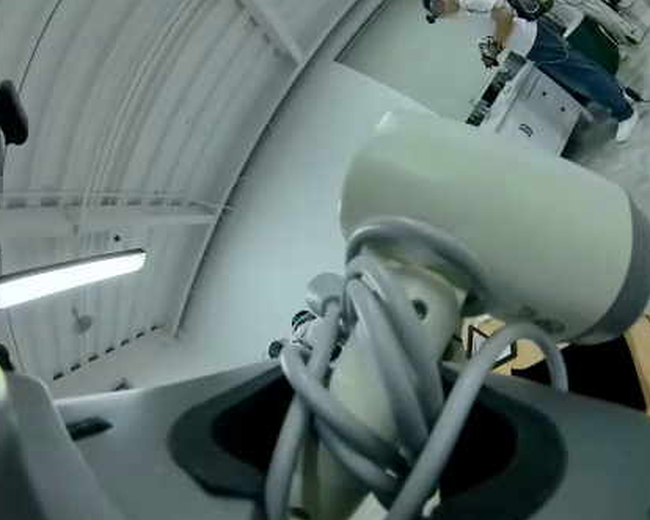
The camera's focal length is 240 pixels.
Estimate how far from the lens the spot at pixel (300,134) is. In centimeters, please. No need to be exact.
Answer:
About 215 centimeters
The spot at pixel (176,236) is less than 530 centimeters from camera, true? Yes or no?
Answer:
Yes
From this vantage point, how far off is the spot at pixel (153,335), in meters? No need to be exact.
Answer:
About 2.74 meters
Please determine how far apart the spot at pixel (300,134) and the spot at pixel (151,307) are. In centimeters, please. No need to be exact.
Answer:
About 252 centimeters
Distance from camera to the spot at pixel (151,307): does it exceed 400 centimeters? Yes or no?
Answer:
No
